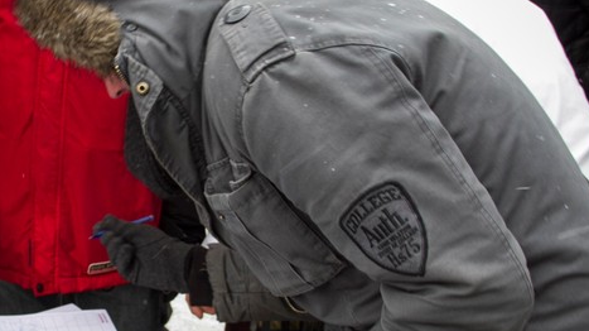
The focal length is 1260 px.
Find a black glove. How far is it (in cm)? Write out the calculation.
Location: (148, 254)
Edges: (93, 226), (189, 276)
Apparent span = √((189 - 93)² + (276 - 226)²) = 108 px
True span ≈ 16.4 cm
Depth = focal length · true span / apparent span = 1260 · 16.4 / 108 = 191.3 cm
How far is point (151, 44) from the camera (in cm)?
141.0
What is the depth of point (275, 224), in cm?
142.0
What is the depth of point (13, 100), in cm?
202.8
